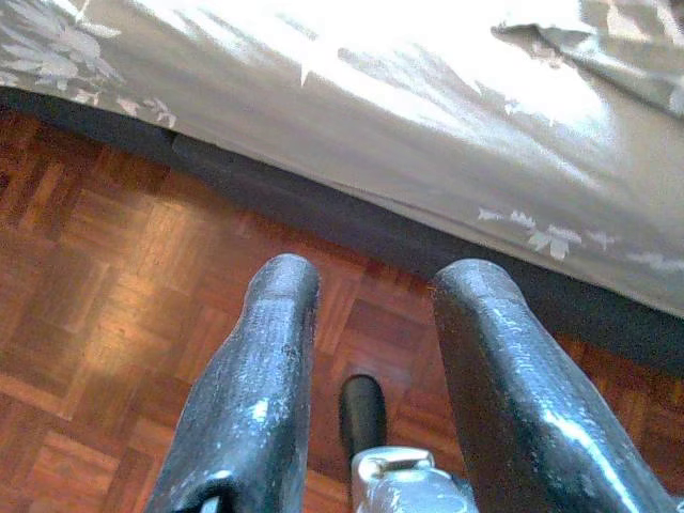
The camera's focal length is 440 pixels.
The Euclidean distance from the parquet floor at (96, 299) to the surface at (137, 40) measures 517 mm.
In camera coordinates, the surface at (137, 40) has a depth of 355 mm.
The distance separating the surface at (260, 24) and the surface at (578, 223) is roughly 307 mm.
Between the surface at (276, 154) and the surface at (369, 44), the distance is 144 mm.
